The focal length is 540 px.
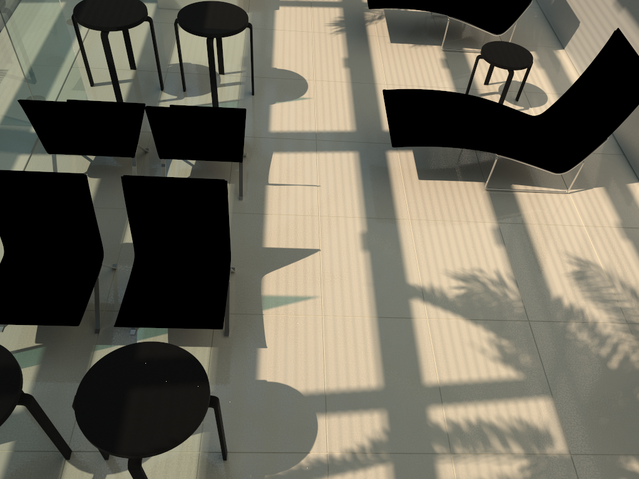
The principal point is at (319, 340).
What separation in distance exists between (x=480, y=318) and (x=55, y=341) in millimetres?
3196

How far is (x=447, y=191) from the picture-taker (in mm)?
5188

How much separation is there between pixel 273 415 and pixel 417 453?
99cm

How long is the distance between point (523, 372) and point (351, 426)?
1383 millimetres

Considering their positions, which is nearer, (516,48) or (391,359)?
(391,359)

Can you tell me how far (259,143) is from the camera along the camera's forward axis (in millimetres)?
5419

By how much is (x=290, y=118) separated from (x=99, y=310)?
3.03m

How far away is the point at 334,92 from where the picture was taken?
6057mm

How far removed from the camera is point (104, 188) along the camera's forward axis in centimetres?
487

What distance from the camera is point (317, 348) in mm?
4016

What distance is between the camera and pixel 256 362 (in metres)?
3.91

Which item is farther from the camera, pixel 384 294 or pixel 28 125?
pixel 28 125

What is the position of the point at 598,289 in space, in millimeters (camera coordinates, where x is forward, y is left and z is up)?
(4578, -2350, 434)

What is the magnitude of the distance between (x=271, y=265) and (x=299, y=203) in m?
0.81

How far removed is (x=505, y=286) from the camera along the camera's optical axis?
4.52 meters

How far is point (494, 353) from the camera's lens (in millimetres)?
4108

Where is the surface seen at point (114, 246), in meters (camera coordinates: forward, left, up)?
(4.47, 1.68, 0.77)

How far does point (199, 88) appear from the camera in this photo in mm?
5910

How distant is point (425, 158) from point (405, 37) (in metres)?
2.50

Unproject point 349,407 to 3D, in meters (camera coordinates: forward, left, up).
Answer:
(3.75, -0.21, -0.46)

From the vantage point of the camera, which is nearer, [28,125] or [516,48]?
[28,125]

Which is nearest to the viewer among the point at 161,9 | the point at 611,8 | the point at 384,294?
the point at 384,294

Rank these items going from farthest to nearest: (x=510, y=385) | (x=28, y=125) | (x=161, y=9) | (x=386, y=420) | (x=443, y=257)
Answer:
(x=161, y=9), (x=28, y=125), (x=443, y=257), (x=510, y=385), (x=386, y=420)
